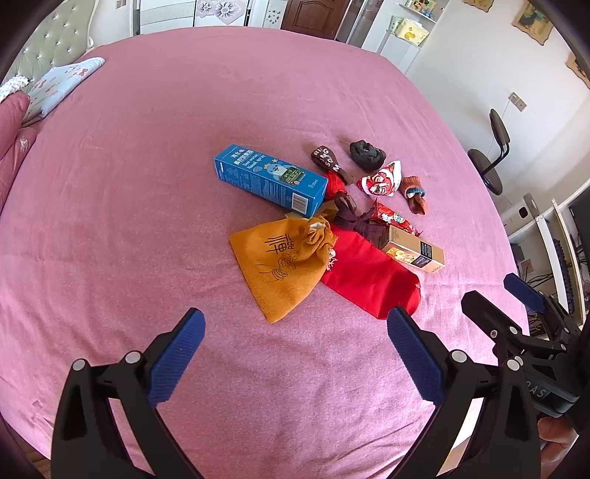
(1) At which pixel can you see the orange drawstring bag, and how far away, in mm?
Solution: (282, 264), 280 mm
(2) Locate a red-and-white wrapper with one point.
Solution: (382, 181)
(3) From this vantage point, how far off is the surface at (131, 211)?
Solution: Approx. 297 mm
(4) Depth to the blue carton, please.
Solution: Approx. 301 mm
